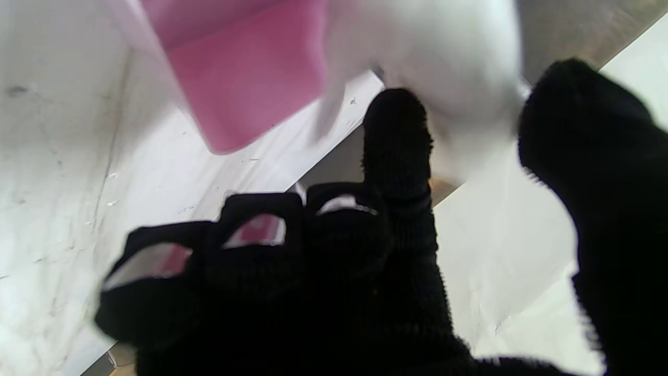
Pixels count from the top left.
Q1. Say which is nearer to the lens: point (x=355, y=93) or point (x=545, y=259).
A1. point (x=355, y=93)

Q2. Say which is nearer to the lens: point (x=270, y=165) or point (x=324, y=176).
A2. point (x=270, y=165)

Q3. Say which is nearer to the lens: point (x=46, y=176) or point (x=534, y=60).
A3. point (x=46, y=176)

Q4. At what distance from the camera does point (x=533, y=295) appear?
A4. 41.2 centimetres

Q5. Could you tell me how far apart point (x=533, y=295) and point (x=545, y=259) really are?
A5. 5.6 centimetres

